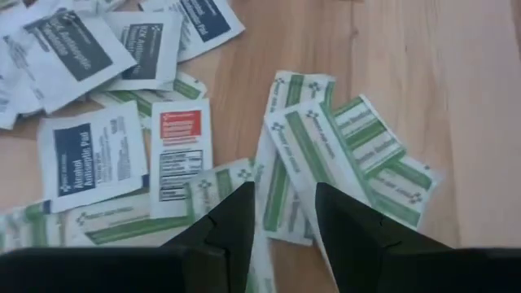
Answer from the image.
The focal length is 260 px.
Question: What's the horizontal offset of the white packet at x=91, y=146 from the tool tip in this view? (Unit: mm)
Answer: My estimate is 99 millimeters to the left.

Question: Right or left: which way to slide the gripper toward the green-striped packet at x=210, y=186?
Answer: For the green-striped packet at x=210, y=186, it's left.

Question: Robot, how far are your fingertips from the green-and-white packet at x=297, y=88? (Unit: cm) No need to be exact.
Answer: It measures 6 centimeters.

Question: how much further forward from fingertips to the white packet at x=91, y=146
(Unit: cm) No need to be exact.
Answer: Close to 3 centimeters.

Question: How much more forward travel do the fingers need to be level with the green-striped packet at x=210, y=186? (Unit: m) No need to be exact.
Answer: About 0.02 meters, forward only.

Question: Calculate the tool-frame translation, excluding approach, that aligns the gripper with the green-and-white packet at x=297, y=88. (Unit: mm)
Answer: You'd move 9 millimeters to the right and 35 millimeters up.

